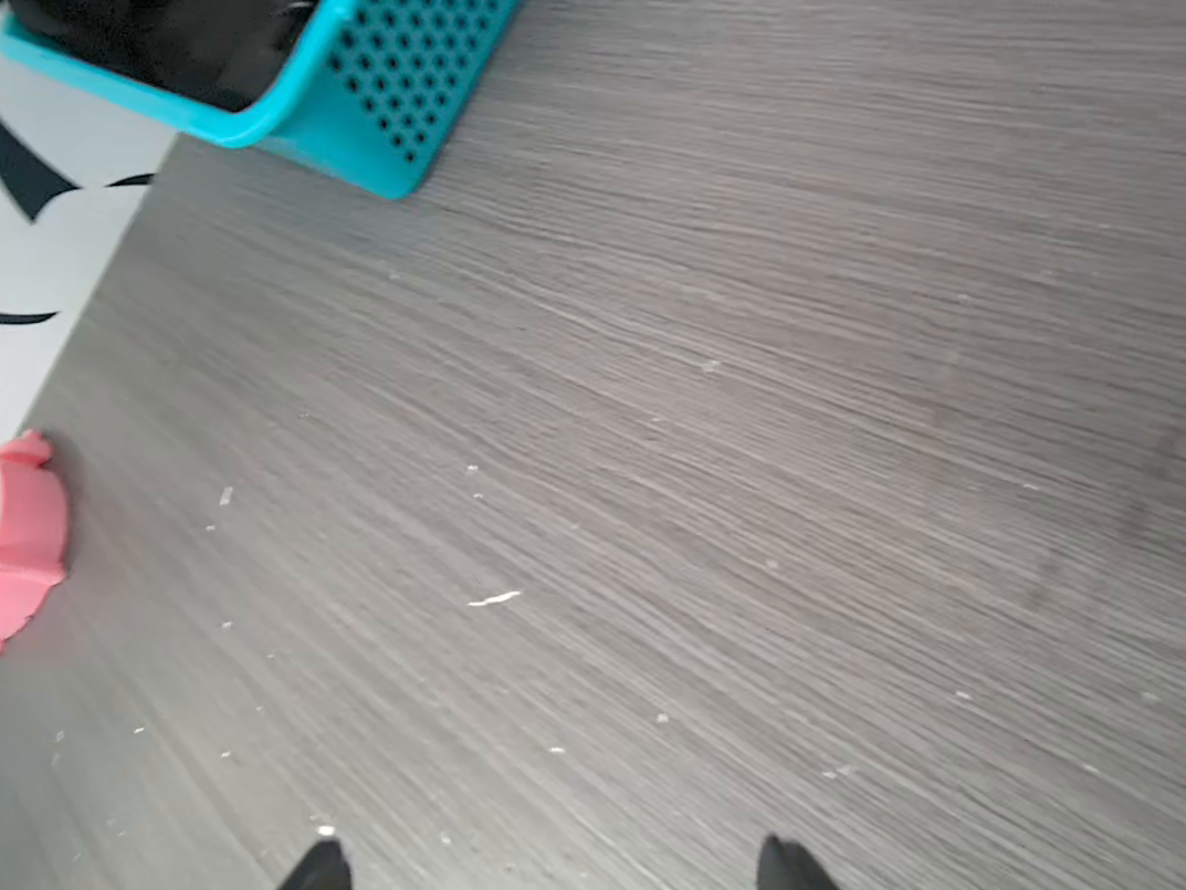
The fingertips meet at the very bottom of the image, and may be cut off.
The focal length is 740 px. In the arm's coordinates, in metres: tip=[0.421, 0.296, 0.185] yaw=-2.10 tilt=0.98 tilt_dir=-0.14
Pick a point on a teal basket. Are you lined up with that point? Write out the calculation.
Teal basket: pixel (357, 107)
Spot straight below the gripper: (814, 828)
Gap right in the picture ≈ -0.147 m
Gap up in the picture ≈ 0.277 m
Picture right, in the arm's axes = (cos(yaw), sin(yaw)) = (cos(-2.10), sin(-2.10)) = (-0.505, -0.863)
Picture up, in the arm's axes = (-sin(yaw), cos(yaw)) = (0.863, -0.505)
Move = gap right × picture right + gap up × picture up = -0.147 × (-0.505, -0.863) + 0.277 × (0.863, -0.505) = (0.313, -0.013) m
Goal = tip + move = (0.421, 0.296) + (0.313, -0.013) = (0.734, 0.283) m
Length of the move = √(0.313² + (-0.013)²) = 0.313 m
Lined up (within 0.02 m)? 0.313 ≥ 0.02, so no
